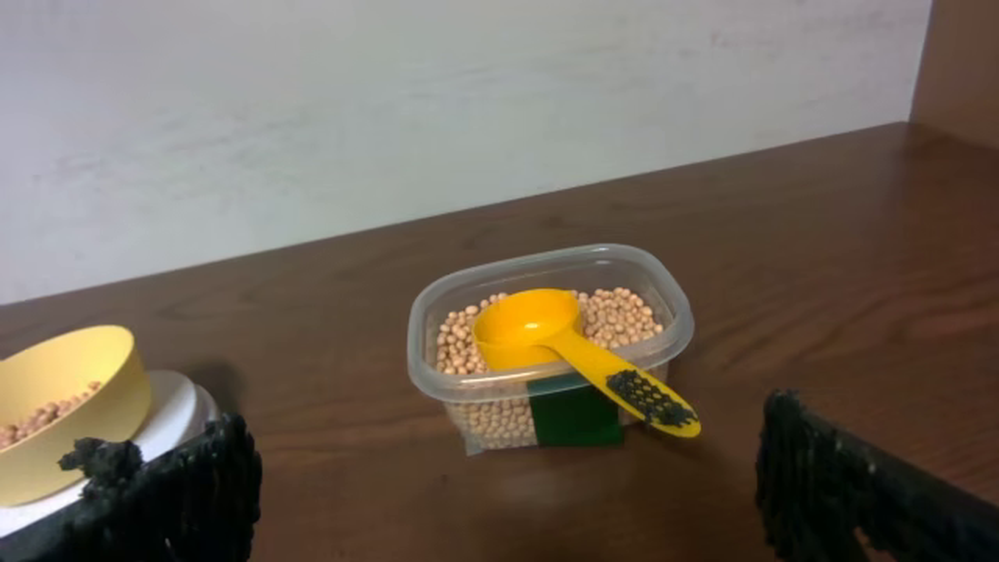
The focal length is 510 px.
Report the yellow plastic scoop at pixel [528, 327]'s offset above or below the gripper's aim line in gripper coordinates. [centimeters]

8.9 cm down

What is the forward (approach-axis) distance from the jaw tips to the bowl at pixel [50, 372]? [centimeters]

around 21.0 cm

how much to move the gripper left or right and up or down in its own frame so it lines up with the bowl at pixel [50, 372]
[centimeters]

30.4 cm to the left / 12.9 cm down

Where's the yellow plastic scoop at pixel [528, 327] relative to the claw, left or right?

right

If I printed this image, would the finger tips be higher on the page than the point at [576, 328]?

no

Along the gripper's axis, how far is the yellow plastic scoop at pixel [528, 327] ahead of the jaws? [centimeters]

around 20.5 cm

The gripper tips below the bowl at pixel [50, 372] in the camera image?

yes

